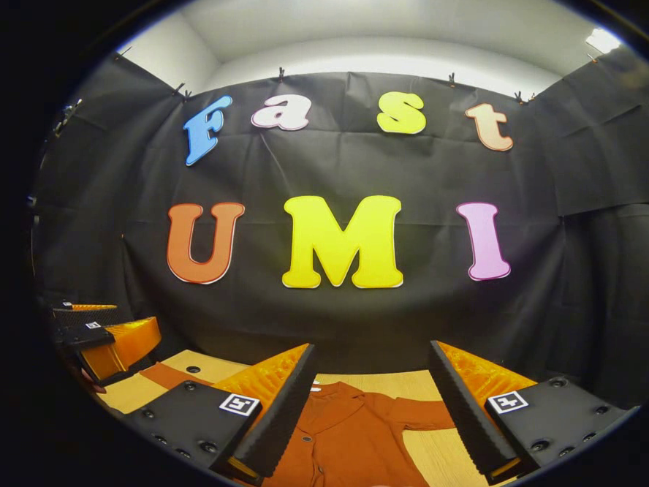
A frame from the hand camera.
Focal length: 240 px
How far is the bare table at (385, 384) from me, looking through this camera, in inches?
The camera is 23.1 in from the bare table at (385, 384).

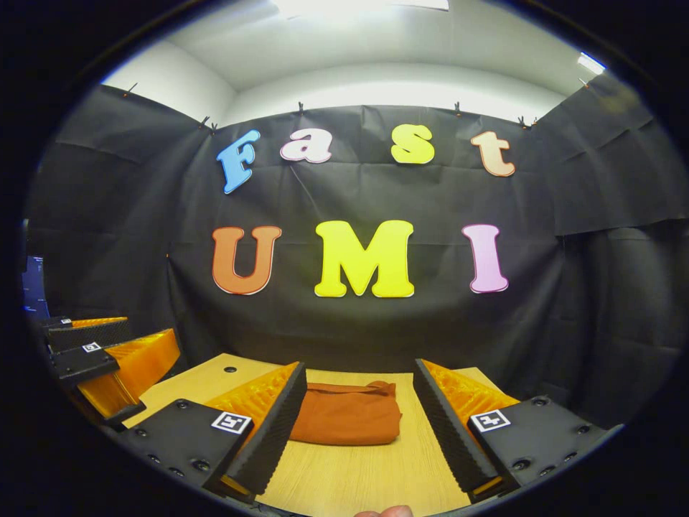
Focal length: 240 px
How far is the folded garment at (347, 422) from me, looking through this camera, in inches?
The camera is 18.3 in from the folded garment at (347, 422).

